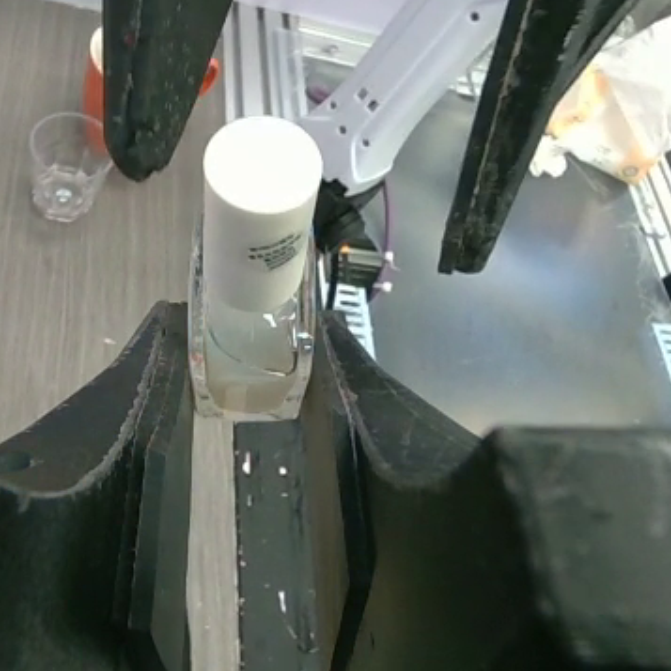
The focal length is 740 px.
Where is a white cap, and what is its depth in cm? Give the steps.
Pixel: (260, 158)
Edge pixels: (205, 214), (312, 214)
Size in pixels = 312 − 205 = 107 px
Physical size ≈ 1.4 cm
Depth = focal length × physical size ÷ size in pixels = 740 × 1.4 ÷ 107 = 9.7 cm
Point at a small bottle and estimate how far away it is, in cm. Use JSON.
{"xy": [252, 307], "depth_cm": 11.2}
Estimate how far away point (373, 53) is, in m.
0.469
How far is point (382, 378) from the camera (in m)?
0.100
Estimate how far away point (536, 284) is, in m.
0.745
